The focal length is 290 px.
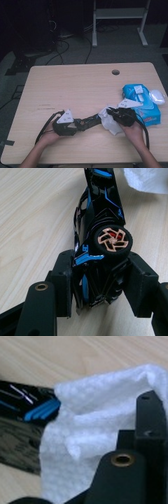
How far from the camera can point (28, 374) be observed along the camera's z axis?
25.0 centimetres

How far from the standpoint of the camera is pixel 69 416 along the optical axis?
126mm

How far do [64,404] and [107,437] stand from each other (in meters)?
0.026

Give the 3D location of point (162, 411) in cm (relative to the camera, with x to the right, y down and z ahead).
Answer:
(2.4, -0.2, 8.7)

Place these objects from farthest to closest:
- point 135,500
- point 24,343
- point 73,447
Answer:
point 24,343, point 73,447, point 135,500

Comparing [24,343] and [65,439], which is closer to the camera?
[65,439]

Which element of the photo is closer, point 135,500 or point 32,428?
point 135,500

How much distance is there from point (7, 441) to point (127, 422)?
0.261 ft

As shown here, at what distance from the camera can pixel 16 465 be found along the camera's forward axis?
0.193 meters

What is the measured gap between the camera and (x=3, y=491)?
0.190 m

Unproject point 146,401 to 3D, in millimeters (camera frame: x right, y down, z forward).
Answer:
(21, -6, 95)

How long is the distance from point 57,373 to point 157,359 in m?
0.084

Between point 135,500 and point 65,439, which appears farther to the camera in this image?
point 65,439

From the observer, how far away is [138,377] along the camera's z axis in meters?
0.120

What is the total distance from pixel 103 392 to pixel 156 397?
0.028m

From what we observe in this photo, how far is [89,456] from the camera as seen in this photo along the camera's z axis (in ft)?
0.367

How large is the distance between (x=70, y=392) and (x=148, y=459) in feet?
0.195

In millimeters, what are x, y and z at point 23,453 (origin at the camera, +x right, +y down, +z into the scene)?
(-33, 18, 174)

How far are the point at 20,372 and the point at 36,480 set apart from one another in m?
0.105

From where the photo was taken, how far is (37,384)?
241 mm

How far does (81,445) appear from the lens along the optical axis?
116 millimetres

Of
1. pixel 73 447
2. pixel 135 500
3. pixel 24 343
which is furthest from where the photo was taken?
pixel 24 343

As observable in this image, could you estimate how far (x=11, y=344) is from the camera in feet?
0.923
